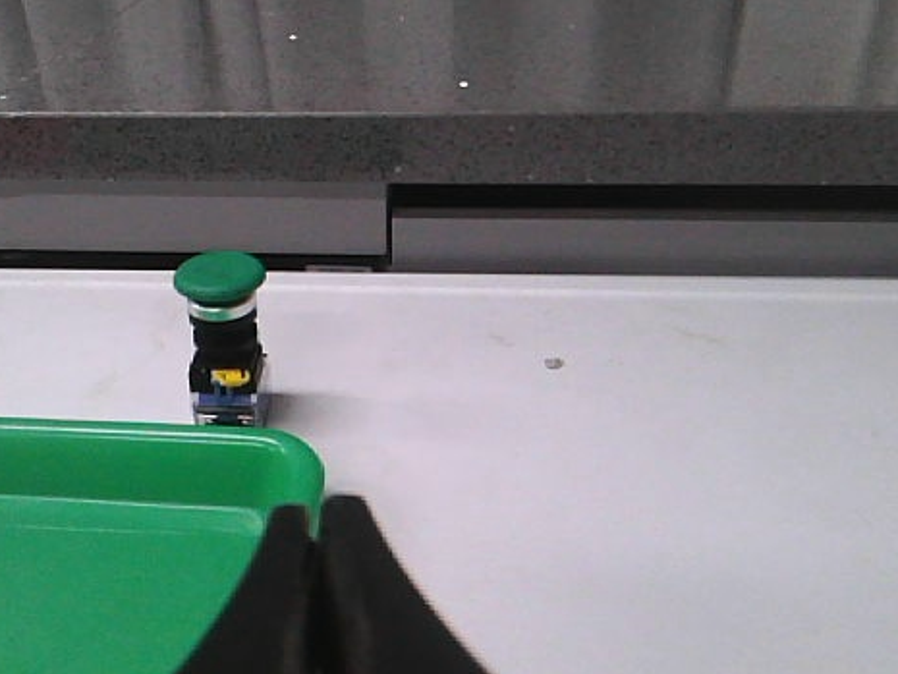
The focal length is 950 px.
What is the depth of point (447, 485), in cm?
39.1
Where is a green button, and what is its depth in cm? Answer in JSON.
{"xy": [219, 279], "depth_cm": 39.1}
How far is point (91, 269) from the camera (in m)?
0.588
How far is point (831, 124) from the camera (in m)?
0.472
